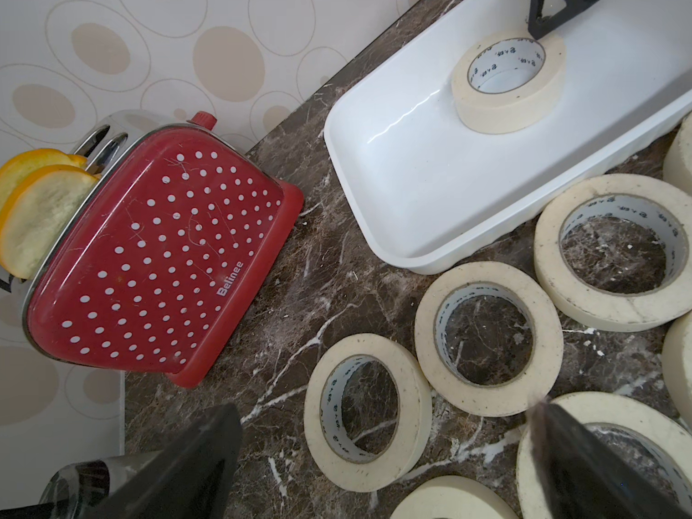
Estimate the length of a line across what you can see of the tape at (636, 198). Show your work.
Real span ≈ 11.7 cm
Opposite edges: (628, 174), (628, 331)
Span in pixels = 331 - 174 = 157 px
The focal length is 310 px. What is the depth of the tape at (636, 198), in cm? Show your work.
Depth = focal length * real span / span in pixels = 310 * 11.7 / 157 = 23.1 cm
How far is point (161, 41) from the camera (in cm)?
43.8
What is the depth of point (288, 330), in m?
0.38
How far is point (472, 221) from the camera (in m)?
0.33
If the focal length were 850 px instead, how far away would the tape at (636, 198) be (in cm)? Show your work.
Depth = focal length * real span / span in pixels = 850 * 11.7 / 157 = 63.3 cm
